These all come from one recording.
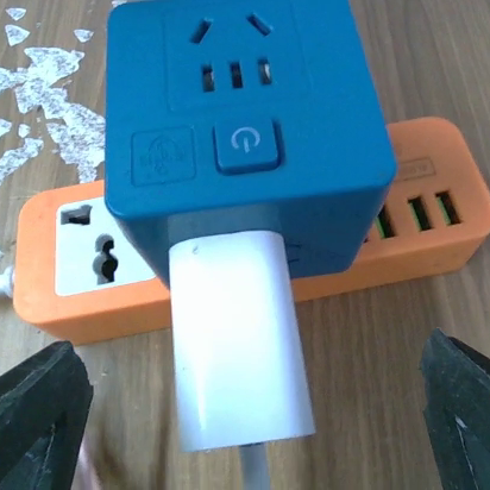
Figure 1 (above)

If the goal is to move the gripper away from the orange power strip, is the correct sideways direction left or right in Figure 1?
Left.
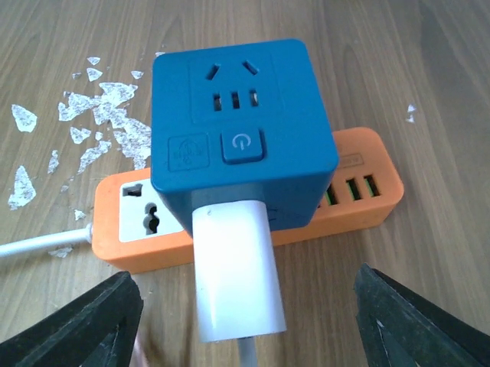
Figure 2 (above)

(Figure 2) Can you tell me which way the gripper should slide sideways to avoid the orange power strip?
Left.
